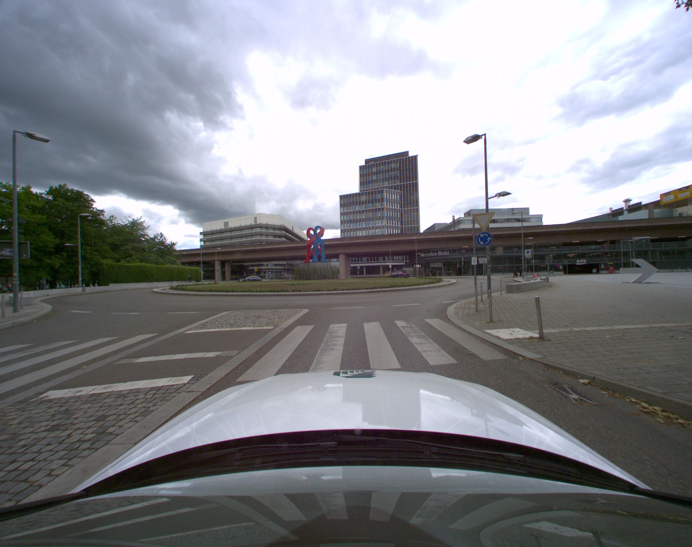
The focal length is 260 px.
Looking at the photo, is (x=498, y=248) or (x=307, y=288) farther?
(x=498, y=248)

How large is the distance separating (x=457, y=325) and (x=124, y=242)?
6872 centimetres

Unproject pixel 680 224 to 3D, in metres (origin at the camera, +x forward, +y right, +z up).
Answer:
(57.40, 73.10, 10.45)

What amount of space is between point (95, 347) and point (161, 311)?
7203mm

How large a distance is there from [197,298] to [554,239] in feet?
257

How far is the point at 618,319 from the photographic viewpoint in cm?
695

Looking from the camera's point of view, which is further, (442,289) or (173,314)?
(442,289)

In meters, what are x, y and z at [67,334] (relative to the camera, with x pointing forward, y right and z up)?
(7.86, -8.60, -1.87)

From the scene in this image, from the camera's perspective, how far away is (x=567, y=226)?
2396 inches

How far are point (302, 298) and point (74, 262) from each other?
40173 mm

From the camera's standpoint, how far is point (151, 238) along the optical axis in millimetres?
59316

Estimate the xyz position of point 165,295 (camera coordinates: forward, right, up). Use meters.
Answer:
(20.19, -14.50, -1.84)

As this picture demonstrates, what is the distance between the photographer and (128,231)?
192 ft

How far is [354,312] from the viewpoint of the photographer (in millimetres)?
9984

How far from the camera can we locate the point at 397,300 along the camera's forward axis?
46.9ft

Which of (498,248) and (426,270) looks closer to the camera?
(498,248)

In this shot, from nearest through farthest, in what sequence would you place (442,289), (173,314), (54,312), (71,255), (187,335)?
1. (187,335)
2. (173,314)
3. (54,312)
4. (442,289)
5. (71,255)

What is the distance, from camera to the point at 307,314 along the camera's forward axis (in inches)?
393

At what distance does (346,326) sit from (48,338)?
329 inches

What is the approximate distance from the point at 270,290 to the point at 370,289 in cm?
782

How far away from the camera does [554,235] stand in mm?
65171

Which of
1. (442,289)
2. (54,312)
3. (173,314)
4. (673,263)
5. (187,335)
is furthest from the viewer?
(673,263)

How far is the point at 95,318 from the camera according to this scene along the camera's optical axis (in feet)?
35.9
